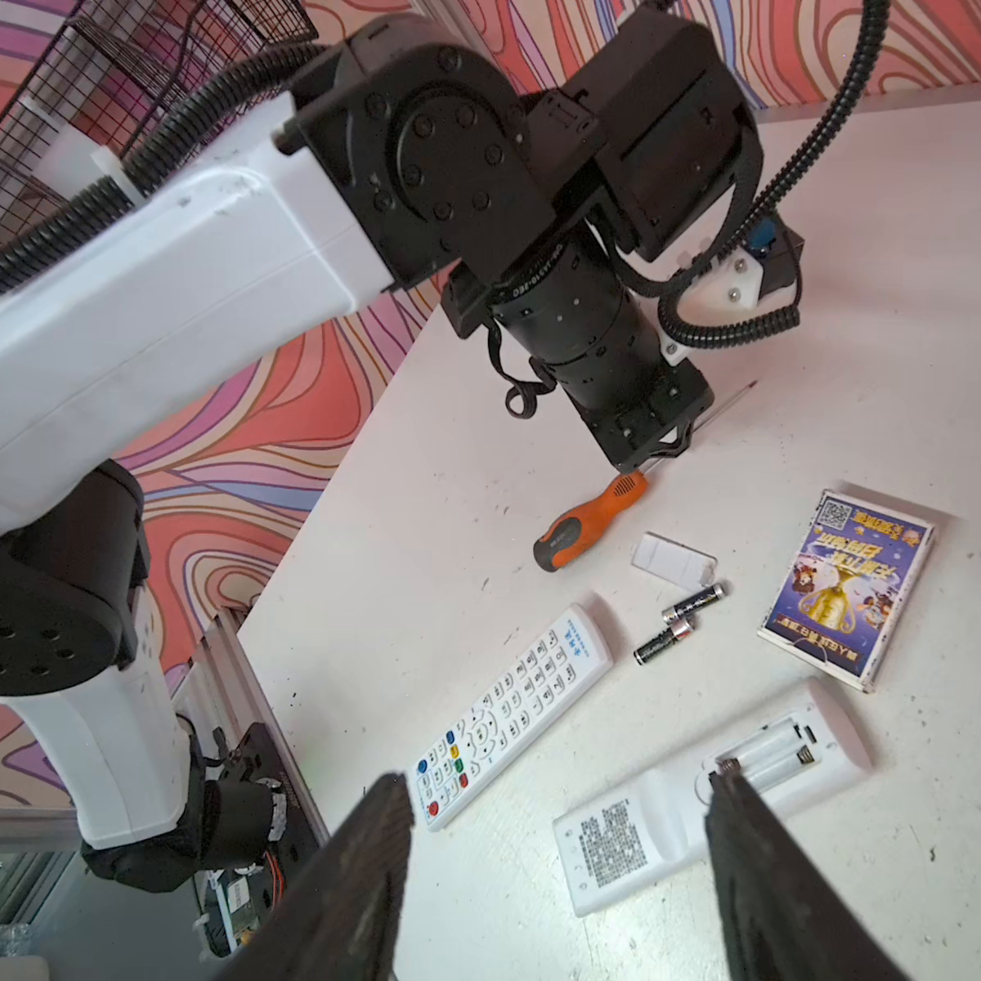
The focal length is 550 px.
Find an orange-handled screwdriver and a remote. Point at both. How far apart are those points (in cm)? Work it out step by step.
Orange-handled screwdriver: at (581, 526), depth: about 40.6 cm
Remote: at (565, 662), depth: about 37.2 cm
Offset in the image plane: about 8.5 cm
Depth offset = 40.6 - 37.2 = 3.4 cm
Total distance = sqrt(offset in the image plane^2 + depth offset^2) = sqrt(8.5^2 + 3.4^2) = 9.2 cm
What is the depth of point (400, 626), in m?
0.512
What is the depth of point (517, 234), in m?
0.199
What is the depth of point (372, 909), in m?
0.078
